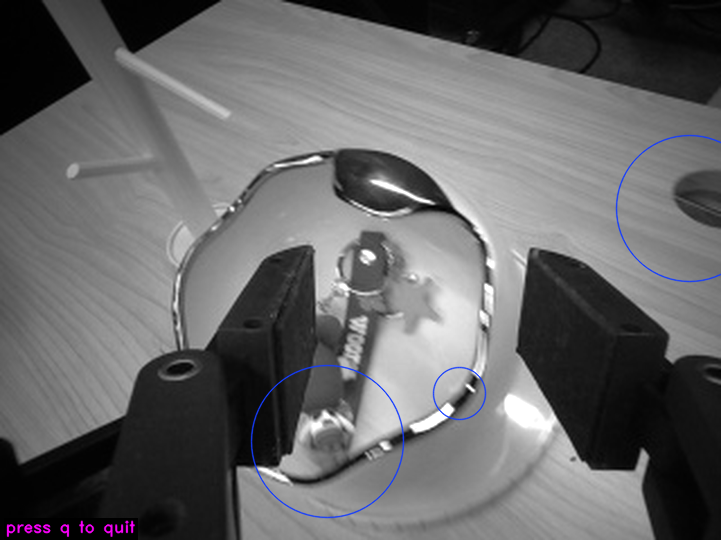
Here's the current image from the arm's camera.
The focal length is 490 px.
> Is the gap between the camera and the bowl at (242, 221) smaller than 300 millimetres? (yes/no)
yes
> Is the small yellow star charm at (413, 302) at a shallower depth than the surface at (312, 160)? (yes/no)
no
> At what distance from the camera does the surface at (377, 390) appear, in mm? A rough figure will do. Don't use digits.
two hundred twenty-three millimetres
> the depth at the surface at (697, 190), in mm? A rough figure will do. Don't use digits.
two hundred ninety-seven millimetres
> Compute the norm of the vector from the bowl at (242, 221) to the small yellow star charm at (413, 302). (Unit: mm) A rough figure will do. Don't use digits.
eighty-eight millimetres
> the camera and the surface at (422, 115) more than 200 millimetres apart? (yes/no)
yes
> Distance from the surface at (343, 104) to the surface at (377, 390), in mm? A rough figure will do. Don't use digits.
two hundred sixty-five millimetres
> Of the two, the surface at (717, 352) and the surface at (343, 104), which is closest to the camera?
the surface at (717, 352)
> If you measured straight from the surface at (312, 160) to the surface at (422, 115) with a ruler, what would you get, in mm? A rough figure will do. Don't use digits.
two hundred four millimetres
